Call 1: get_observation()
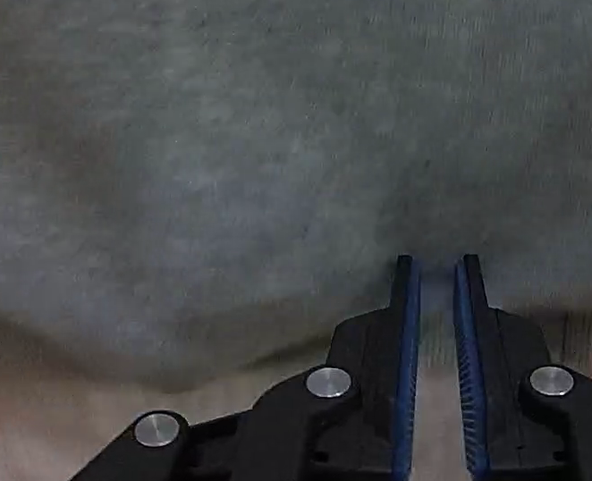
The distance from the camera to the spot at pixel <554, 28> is nine centimetres.
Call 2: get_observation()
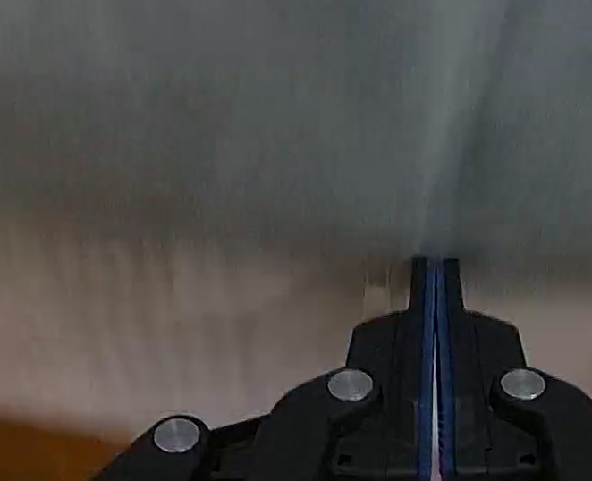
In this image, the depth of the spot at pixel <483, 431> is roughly seven centimetres.
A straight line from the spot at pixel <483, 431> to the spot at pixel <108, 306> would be nine centimetres long.
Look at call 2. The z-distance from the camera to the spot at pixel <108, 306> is thirteen centimetres.
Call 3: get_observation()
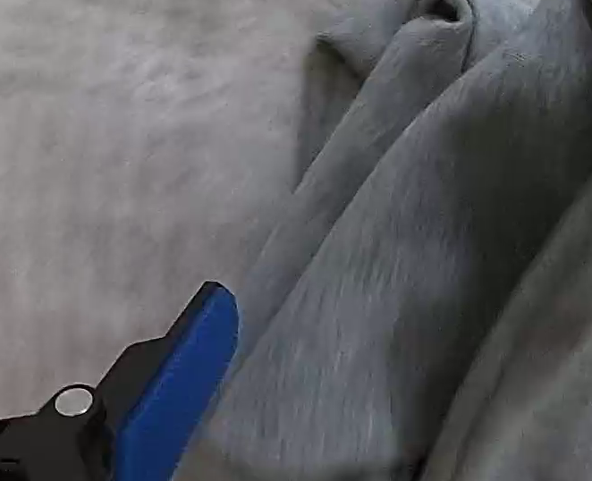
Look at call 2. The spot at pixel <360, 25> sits nine centimetres from the camera.
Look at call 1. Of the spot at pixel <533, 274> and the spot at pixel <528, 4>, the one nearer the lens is the spot at pixel <528, 4>.
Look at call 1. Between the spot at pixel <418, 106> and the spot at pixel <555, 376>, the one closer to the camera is the spot at pixel <555, 376>.
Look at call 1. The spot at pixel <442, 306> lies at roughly twelve centimetres from the camera.
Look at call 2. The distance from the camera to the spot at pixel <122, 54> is ten centimetres.
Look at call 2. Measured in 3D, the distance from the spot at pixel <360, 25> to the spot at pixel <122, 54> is five centimetres.
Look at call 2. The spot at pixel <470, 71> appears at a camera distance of nine centimetres.
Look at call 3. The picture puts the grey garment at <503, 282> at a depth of thirteen centimetres.
